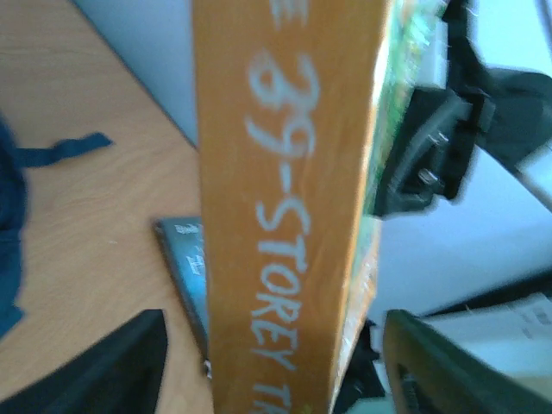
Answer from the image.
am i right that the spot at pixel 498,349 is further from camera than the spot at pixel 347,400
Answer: no
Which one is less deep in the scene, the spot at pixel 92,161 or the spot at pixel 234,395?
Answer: spot at pixel 234,395
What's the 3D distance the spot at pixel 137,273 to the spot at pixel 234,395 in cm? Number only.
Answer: 33.9
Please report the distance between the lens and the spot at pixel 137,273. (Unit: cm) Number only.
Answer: 38.1
